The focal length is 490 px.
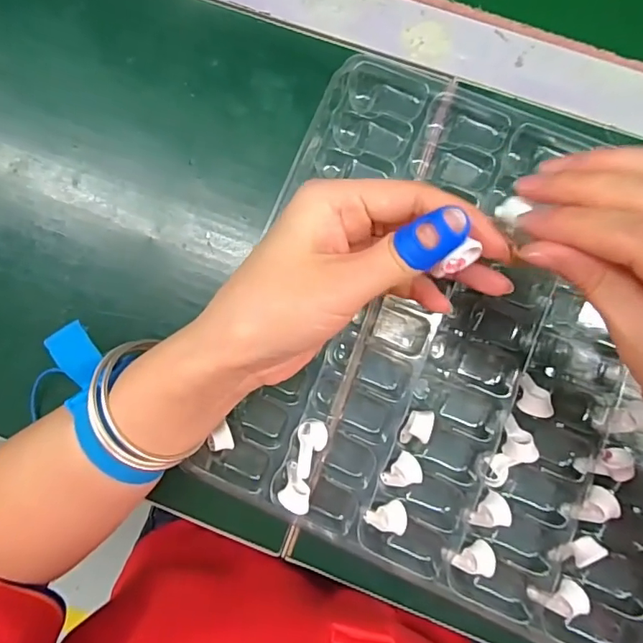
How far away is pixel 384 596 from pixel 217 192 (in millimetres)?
252

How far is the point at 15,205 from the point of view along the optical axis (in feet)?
0.944

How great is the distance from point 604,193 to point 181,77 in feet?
0.809

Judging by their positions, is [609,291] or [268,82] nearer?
[609,291]

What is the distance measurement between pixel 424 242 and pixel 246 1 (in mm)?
221

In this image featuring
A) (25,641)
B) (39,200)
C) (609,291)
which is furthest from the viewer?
(39,200)

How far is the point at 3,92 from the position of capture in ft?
0.921

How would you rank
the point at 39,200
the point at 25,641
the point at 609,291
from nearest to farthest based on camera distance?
the point at 609,291 < the point at 25,641 < the point at 39,200

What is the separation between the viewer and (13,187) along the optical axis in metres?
0.286

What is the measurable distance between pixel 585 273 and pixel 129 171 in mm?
253

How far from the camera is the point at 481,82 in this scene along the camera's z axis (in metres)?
0.294

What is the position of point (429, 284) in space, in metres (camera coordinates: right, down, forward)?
(0.047, -0.018, 0.219)

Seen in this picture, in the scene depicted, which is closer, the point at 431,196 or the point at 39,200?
the point at 431,196

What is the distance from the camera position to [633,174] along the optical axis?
16.4 cm

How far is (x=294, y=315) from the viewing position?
18.3 centimetres

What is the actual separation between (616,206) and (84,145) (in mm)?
286

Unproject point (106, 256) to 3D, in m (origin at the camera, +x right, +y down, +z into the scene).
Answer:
(-0.134, -0.042, 0.295)

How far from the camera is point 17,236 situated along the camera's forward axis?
288 mm

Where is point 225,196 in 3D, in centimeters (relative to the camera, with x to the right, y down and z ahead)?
(-5.9, -7.8, 29.1)

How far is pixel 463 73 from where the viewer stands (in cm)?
29.4

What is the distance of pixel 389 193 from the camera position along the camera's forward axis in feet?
0.632

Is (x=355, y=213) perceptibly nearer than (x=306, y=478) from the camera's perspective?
Yes
